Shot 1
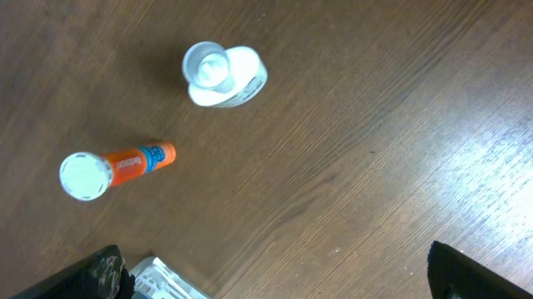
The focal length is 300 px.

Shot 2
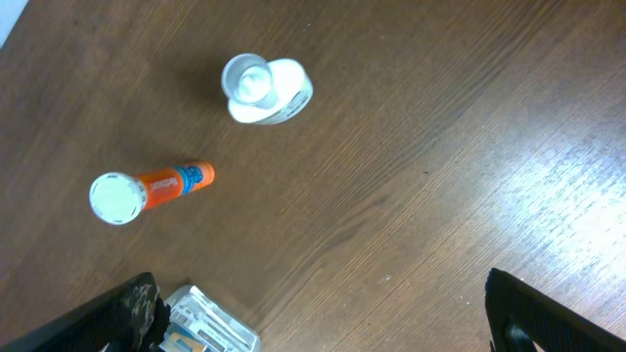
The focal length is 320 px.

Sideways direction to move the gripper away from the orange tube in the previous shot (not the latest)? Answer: right
